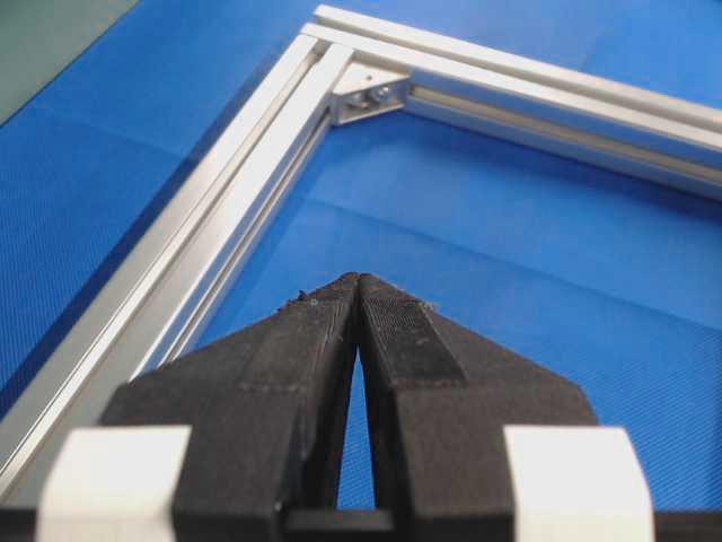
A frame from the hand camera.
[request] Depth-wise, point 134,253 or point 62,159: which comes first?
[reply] point 134,253
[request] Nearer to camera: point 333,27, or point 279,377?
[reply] point 279,377
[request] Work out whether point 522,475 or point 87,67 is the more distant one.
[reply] point 87,67
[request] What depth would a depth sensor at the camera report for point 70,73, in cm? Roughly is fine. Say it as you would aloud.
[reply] thirty-seven centimetres
